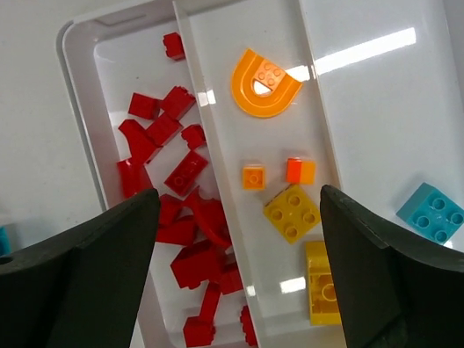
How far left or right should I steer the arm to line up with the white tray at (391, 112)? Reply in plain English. Something like 107mm right.
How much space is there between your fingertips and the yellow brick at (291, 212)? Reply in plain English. About 103mm.
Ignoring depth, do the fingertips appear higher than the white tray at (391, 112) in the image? No.
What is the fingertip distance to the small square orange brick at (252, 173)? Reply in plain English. Something like 106mm.
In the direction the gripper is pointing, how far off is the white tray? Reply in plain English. 100mm or so.
